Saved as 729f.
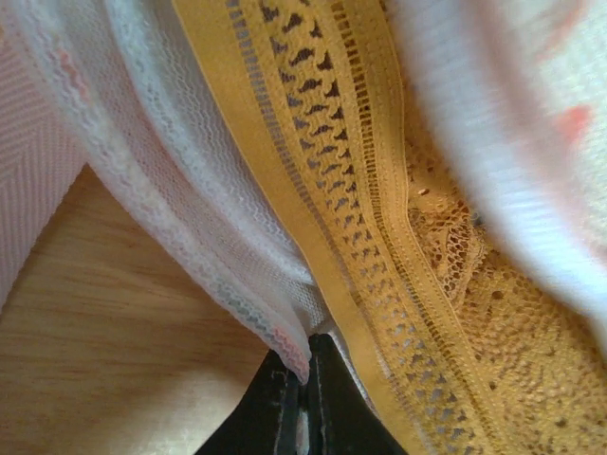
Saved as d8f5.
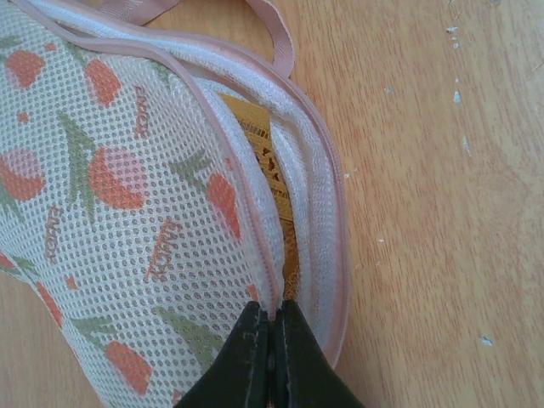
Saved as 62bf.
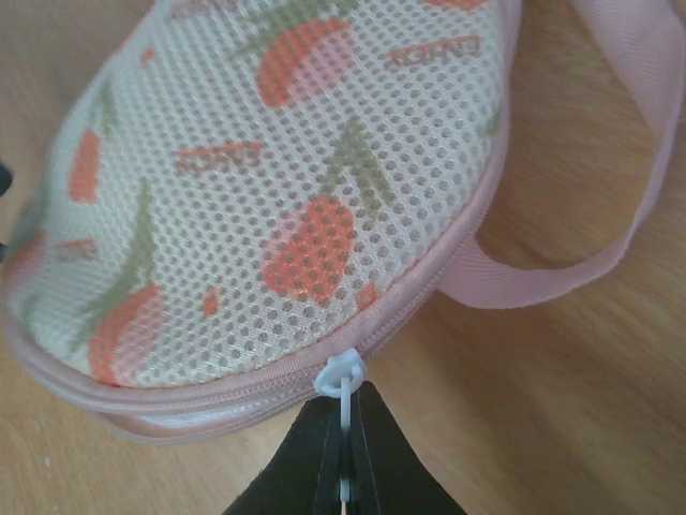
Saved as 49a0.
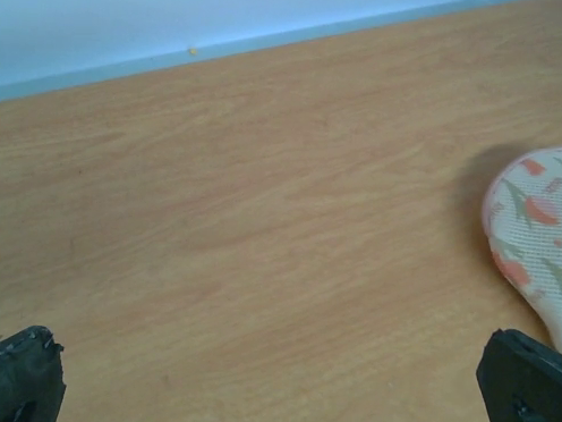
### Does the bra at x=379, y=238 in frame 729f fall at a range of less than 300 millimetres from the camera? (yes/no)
yes

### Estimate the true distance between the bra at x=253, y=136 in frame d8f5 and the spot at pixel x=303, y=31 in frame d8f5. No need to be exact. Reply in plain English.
The spot at pixel x=303, y=31 in frame d8f5 lies at a distance from the bra at x=253, y=136 in frame d8f5 of about 62 millimetres.

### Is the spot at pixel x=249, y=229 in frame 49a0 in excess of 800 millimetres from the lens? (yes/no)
no

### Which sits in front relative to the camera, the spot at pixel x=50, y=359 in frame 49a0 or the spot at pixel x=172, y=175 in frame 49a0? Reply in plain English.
Of the spot at pixel x=50, y=359 in frame 49a0 and the spot at pixel x=172, y=175 in frame 49a0, the shallower in depth is the spot at pixel x=50, y=359 in frame 49a0.

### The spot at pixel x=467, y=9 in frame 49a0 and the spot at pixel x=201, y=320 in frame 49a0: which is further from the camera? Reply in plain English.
Comparing the spot at pixel x=201, y=320 in frame 49a0 and the spot at pixel x=467, y=9 in frame 49a0, the more distant object is the spot at pixel x=467, y=9 in frame 49a0.

